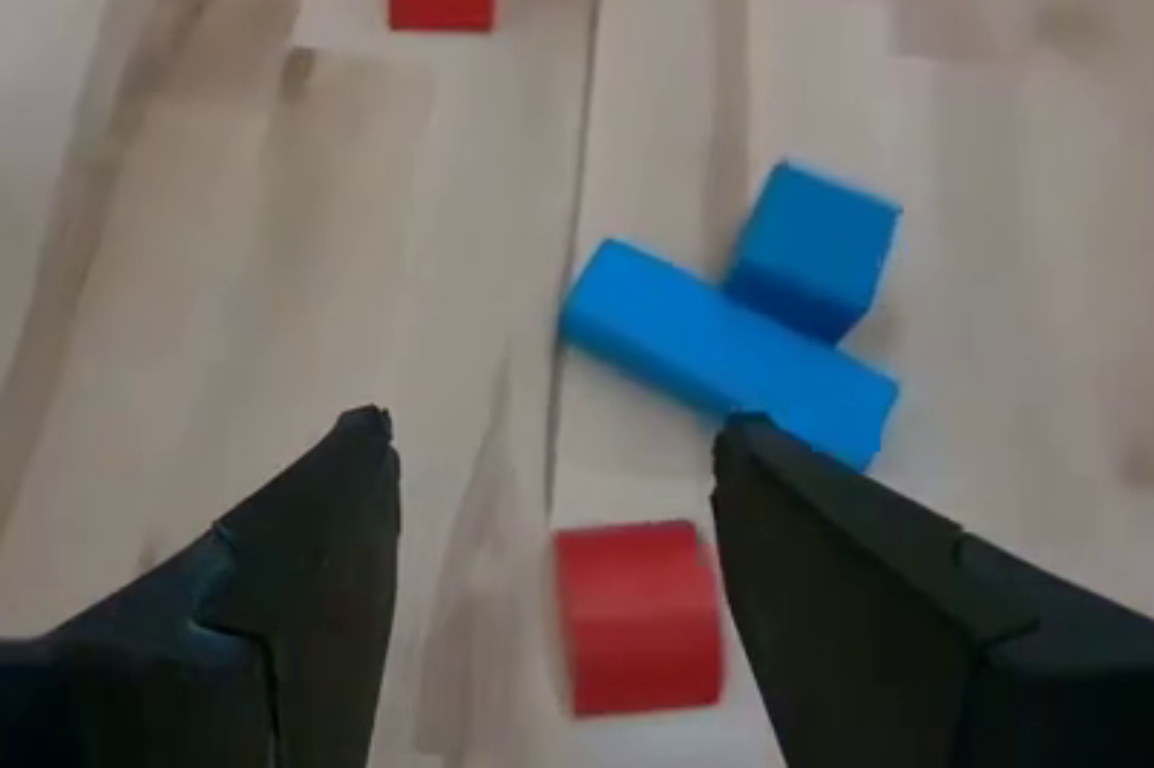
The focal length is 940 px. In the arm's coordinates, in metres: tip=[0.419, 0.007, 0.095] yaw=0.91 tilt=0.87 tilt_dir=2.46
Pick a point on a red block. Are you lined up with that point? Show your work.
Red block: pixel (634, 570)
Where the gripper would land if it went straight down: (511, 615)
Offset right in the picture ≈ 0.023 m
Offset up in the picture ≈ 0.005 m
Picture right, in the arm's axes = (cos(yaw), sin(yaw)) = (cos(0.91), sin(0.91)) = (0.614, 0.790)
Picture up, in the arm's axes = (-sin(yaw), cos(yaw)) = (-0.790, 0.614)
Move = offset right · picture right + offset up · picture up = 0.023 · (0.614, 0.790) + 0.005 · (-0.790, 0.614) = (0.010, 0.021) m
Goal = tip + move = (0.419, 0.007) + (0.010, 0.021) = (0.429, 0.028) m
Length of the move = √(0.010² + 0.021²) = 0.023 m
Lined up (within 0.02 m)? 0.023 ≥ 0.02, so no
